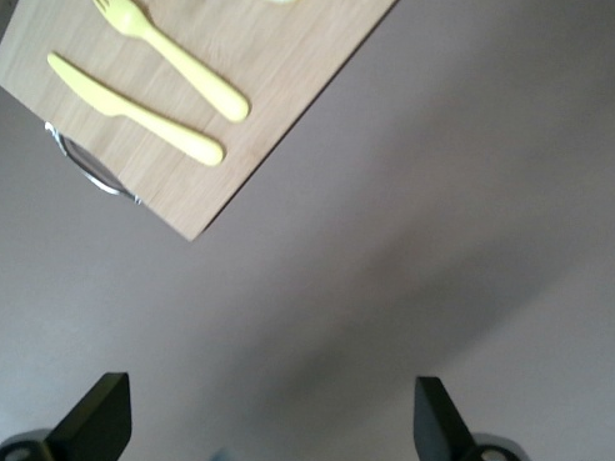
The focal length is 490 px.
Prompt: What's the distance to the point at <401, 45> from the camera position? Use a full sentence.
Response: Relative to the camera, the point at <401, 45> sits at a depth of 36.8 centimetres.

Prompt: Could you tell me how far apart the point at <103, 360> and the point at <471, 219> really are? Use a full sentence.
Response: The point at <471, 219> lies at a distance from the point at <103, 360> of about 44.8 centimetres.

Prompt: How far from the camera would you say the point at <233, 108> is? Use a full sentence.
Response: Judging by eye, the point at <233, 108> is 39.5 centimetres from the camera.

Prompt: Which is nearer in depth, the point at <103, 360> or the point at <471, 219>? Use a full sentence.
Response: Measured from the camera, the closer of the point at <103, 360> and the point at <471, 219> is the point at <471, 219>.

